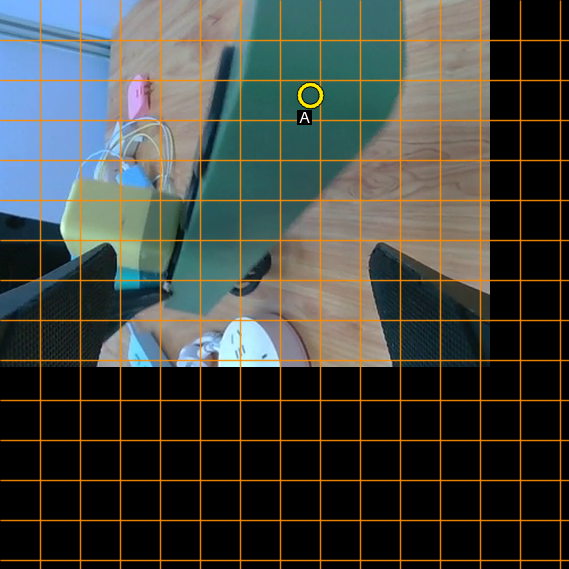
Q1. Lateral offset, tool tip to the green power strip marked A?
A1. 1.1 cm right

